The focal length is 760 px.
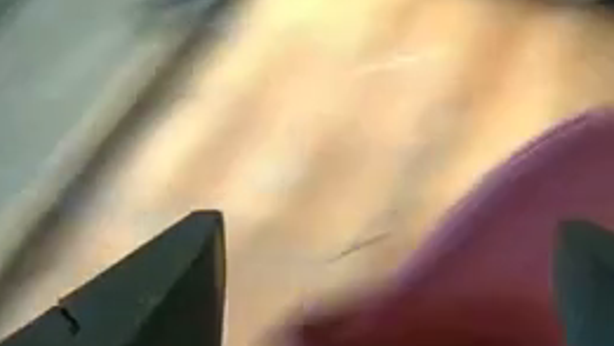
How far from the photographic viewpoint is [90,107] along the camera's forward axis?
5.748ft

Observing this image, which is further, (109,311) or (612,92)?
(612,92)

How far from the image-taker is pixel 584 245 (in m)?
0.096

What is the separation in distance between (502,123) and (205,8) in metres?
0.292

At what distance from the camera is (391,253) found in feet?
1.808

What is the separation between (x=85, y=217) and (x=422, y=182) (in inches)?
10.14

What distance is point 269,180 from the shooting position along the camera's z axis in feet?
1.955

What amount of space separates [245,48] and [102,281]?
0.607 m

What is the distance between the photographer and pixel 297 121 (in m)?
0.625

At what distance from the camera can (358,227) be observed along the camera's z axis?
56.5cm

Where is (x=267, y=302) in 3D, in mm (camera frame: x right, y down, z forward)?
(-27, 89, 538)

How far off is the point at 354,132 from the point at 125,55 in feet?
4.387

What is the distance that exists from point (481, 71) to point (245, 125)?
8.03 inches

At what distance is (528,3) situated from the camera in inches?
26.78

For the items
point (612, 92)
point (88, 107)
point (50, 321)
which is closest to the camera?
point (50, 321)

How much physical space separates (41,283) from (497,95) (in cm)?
38.2

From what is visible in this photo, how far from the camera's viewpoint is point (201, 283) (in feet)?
0.296

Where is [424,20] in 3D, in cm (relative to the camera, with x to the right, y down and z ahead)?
(10.6, -13.8, 67.8)

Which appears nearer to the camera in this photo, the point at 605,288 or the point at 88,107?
the point at 605,288

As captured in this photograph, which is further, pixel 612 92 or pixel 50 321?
pixel 612 92

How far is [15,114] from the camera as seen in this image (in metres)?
1.762

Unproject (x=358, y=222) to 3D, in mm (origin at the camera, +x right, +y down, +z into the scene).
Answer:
(39, 36, 568)

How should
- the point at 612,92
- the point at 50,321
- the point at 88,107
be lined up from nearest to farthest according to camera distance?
the point at 50,321, the point at 612,92, the point at 88,107
